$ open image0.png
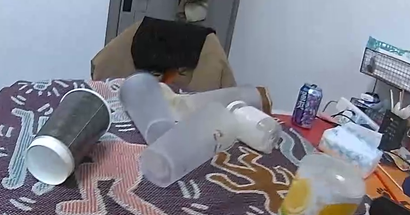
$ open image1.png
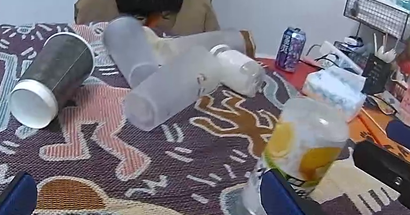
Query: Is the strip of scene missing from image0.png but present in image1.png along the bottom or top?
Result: bottom
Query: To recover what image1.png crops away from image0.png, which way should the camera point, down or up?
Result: up
